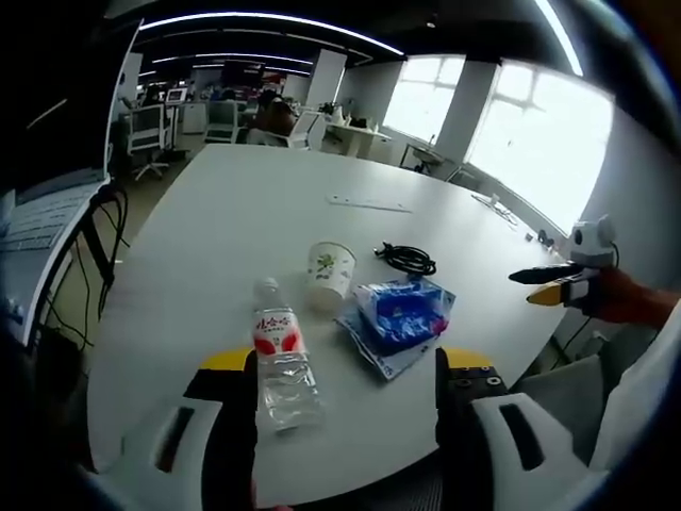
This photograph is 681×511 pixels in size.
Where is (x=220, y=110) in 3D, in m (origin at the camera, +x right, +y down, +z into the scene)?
(-1.496, -1.696, 1.937)

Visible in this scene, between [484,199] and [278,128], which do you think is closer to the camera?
[484,199]

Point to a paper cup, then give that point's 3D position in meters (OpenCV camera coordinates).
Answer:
(330,270), at (-0.022, 0.022, 0.290)

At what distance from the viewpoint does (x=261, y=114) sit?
7.014 feet

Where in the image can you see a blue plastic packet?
(400, 319)

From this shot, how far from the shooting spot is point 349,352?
10.26 inches

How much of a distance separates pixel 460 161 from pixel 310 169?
2.689 m

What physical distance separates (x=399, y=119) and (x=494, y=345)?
458.7 centimetres

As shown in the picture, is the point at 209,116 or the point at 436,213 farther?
the point at 209,116

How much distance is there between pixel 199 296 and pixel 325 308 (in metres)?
0.176

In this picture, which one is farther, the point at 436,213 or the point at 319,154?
the point at 319,154

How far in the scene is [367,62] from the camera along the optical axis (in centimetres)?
461.0

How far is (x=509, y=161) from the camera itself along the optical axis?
2.081 m

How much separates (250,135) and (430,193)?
2.180m

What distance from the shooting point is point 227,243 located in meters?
0.353

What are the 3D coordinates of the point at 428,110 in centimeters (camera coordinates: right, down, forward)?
(141.8, -252.2, 317.7)

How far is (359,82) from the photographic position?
4.923 meters

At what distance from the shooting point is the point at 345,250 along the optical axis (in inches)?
12.79

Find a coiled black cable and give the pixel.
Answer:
(407, 258)

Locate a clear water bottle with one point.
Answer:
(280, 356)

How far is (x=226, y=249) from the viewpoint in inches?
13.41
